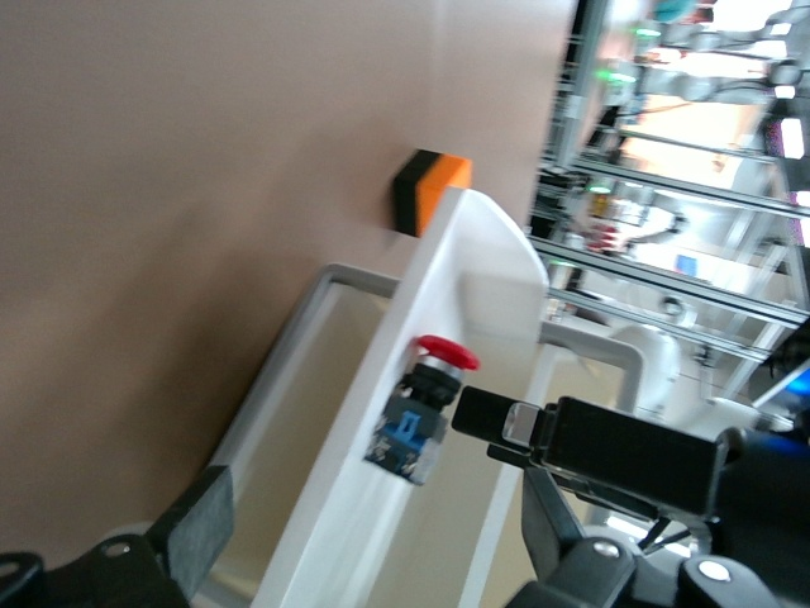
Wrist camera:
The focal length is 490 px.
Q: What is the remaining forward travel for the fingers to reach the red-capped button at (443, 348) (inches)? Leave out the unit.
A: 3.6
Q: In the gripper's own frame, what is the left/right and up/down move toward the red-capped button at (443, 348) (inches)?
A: 1.1 right, 1.3 up
